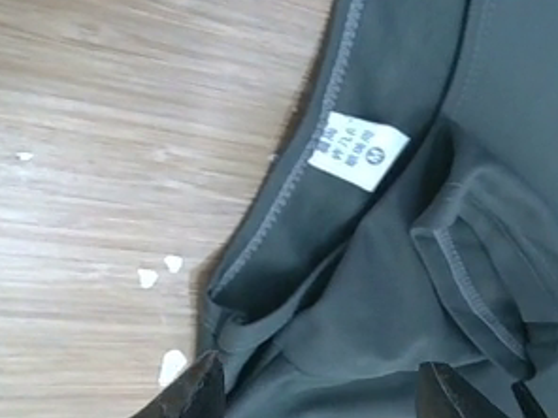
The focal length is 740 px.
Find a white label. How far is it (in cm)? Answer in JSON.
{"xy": [359, 151], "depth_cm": 26.7}
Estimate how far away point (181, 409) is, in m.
0.112
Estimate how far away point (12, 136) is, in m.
0.218
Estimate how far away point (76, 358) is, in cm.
26.4
